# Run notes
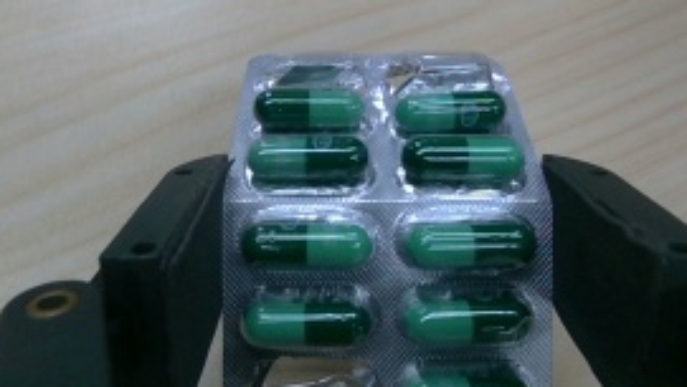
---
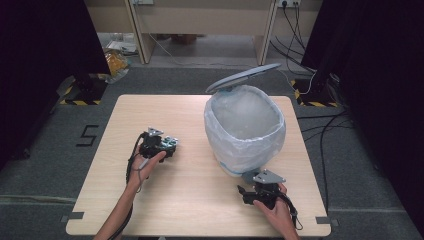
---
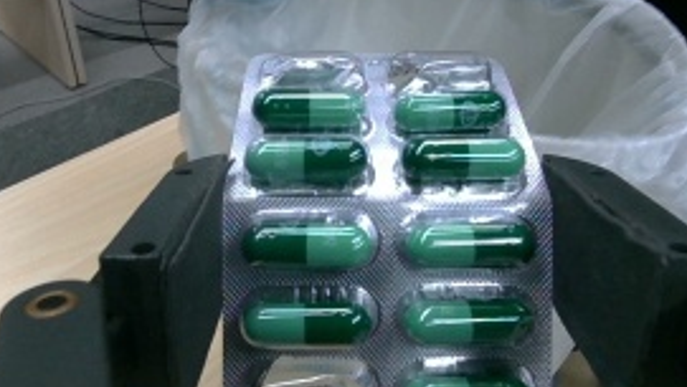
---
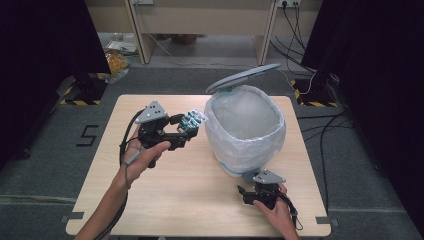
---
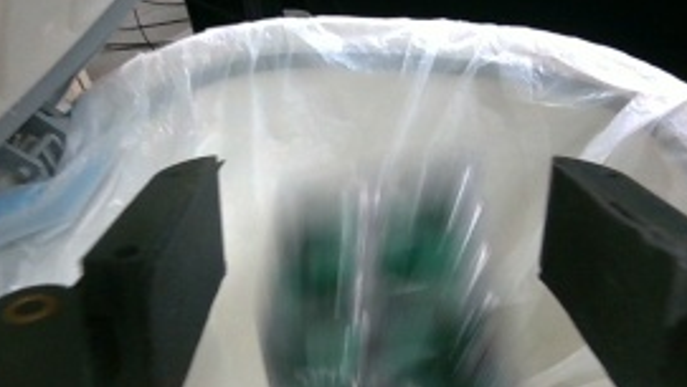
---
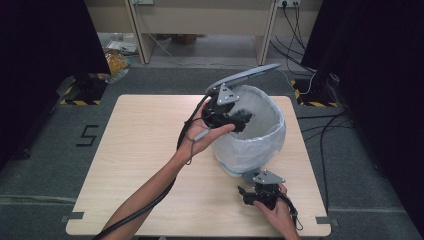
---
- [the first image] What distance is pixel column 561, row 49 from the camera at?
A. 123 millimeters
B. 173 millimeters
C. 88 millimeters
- B. 173 millimeters
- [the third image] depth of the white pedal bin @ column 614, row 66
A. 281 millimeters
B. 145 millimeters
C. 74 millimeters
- A. 281 millimeters
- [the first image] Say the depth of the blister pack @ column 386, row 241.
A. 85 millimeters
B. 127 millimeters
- A. 85 millimeters
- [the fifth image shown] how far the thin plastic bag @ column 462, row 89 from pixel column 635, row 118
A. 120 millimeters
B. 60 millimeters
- B. 60 millimeters
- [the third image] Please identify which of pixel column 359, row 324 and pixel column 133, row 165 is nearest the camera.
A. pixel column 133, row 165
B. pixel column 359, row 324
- B. pixel column 359, row 324
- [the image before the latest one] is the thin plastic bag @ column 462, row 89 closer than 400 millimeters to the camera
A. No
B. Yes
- B. Yes
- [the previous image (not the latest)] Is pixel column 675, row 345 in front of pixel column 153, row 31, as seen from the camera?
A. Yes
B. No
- A. Yes
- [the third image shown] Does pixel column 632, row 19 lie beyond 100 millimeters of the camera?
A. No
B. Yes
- B. Yes
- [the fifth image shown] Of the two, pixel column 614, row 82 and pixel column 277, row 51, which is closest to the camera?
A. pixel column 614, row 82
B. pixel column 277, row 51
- A. pixel column 614, row 82
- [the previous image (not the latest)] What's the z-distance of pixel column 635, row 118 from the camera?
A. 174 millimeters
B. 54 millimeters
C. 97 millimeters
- A. 174 millimeters
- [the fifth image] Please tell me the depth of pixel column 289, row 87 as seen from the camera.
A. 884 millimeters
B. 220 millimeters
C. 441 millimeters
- B. 220 millimeters
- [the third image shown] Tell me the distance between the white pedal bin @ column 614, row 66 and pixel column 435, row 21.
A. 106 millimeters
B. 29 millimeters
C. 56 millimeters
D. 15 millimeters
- A. 106 millimeters
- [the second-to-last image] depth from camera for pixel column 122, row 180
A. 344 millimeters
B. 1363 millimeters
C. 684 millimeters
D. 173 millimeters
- D. 173 millimeters
